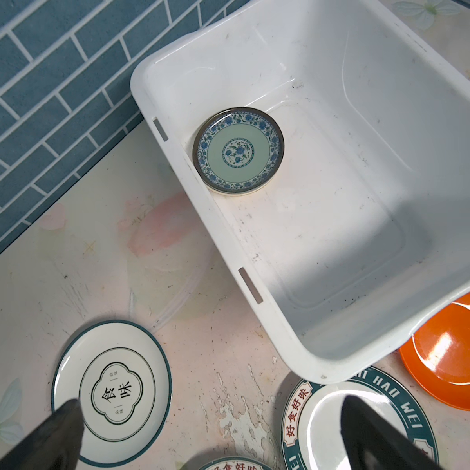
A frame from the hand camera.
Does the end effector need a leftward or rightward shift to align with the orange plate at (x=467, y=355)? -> right
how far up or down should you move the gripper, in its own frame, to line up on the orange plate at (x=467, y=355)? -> 6.9 in down
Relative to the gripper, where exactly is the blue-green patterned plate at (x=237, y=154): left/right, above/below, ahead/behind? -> 2.1 in right, then 1.3 in up, then 16.0 in forward
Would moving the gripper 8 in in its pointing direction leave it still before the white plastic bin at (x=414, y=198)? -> yes
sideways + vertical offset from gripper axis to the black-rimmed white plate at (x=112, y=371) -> 5.6 in left, then 9.1 in down
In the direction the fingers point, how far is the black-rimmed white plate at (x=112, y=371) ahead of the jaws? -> 8.8 in
